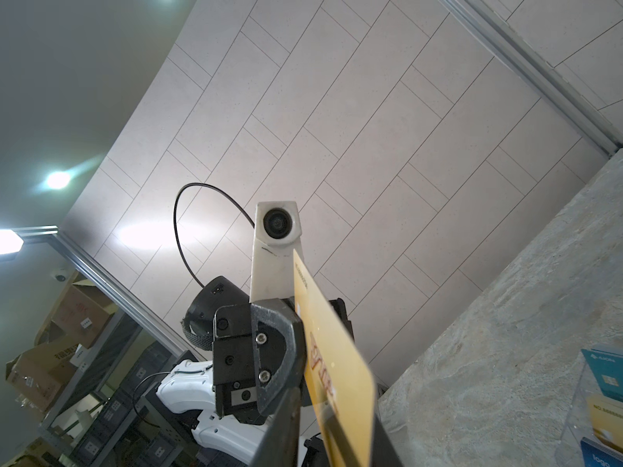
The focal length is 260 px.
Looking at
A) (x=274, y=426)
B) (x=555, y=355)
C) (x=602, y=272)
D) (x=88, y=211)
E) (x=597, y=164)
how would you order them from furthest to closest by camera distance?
(x=88, y=211) > (x=597, y=164) > (x=602, y=272) > (x=555, y=355) > (x=274, y=426)

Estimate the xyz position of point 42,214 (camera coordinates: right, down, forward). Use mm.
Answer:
(-684, -45, 697)

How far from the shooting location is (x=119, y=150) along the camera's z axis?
735 millimetres

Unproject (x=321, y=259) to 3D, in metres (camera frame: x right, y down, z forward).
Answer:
(0.025, 0.067, 0.679)

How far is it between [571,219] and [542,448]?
39.9cm

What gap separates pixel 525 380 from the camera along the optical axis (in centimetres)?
34.6

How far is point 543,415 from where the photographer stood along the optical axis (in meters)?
0.30

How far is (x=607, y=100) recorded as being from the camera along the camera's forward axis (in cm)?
50.9

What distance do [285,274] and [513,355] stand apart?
406 millimetres

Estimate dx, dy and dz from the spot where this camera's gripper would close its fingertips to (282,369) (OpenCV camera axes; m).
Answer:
(-0.017, 0.010, 0.043)

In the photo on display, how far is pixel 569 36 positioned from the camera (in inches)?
18.94

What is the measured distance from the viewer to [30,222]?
682 mm

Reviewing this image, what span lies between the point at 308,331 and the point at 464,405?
0.44 meters

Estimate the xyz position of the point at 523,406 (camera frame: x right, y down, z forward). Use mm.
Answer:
(281, 214, 323)

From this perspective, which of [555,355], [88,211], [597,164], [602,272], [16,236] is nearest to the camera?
[555,355]

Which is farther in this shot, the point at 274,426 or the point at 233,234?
the point at 233,234

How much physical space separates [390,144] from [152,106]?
2.014 ft

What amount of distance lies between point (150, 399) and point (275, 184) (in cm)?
48.0

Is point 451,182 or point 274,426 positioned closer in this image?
point 274,426

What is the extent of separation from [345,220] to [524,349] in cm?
42.1

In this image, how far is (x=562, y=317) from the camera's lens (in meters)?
0.36

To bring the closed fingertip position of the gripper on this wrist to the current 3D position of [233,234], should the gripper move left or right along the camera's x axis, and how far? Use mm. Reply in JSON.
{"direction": "left", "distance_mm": 208}

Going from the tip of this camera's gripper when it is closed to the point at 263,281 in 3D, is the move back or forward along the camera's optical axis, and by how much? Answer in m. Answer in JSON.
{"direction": "forward", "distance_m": 0.116}

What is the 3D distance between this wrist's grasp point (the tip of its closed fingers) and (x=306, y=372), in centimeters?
2.8

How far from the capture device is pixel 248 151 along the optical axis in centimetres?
68.8

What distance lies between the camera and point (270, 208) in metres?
0.21

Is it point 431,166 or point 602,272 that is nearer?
point 602,272
